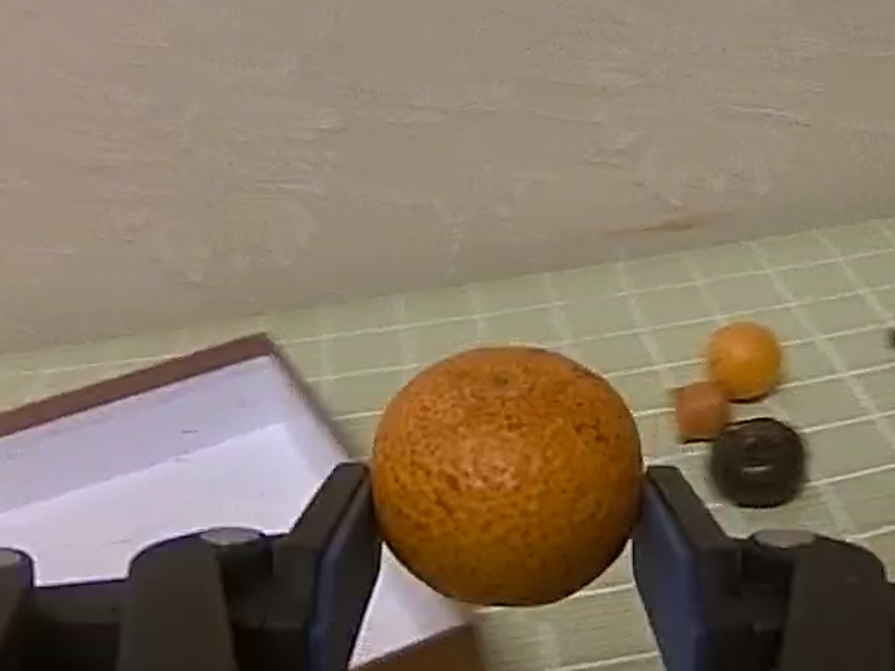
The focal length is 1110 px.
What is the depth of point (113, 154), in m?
0.56
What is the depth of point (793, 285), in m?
0.54
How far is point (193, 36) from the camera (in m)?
0.54
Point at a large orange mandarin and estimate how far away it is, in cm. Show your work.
Position in the image: (508, 464)
Edge pixels: (372, 476), (640, 476)
Span in pixels = 640 - 372 = 268 px
Actual span ≈ 3.5 cm
Depth = focal length · actual span / span in pixels = 1110 · 3.5 / 268 = 14.5 cm
